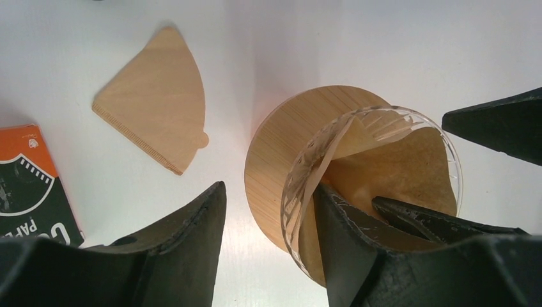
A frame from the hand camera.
Measured sideways from the fingers, the position of the brown paper filter at [149, 102] is 13 centimeters to the left.
Moving straight along its axis, the tool tip reaches the level of the round wooden collar after 5 centimeters.
In the pointing direction, the distance still to close between the jaws and the orange coffee filter box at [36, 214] is 3 centimeters.
The lateral offset of the orange coffee filter box from the gripper fingertips is 21 centimeters to the left.
Laterally, the round wooden collar lies away from the gripper tips by 2 centimeters to the right.
The brown paper filter at [149, 102] lies ahead of the gripper tips, along the gripper axis, by 15 centimeters.
